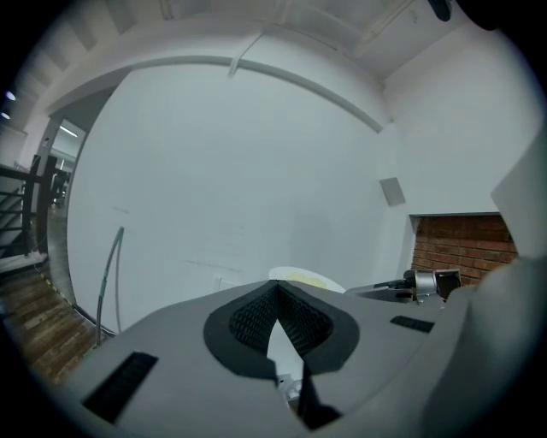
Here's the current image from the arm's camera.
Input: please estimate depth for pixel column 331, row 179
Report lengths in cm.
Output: Approx. 66.9 centimeters
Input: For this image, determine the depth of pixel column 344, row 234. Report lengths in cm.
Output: Approx. 68.6 centimeters
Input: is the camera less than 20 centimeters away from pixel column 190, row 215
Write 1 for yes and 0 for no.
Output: 0
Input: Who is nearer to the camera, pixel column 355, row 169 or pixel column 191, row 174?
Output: Pixel column 191, row 174
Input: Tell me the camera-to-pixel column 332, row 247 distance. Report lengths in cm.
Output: Approx. 66.4 centimeters
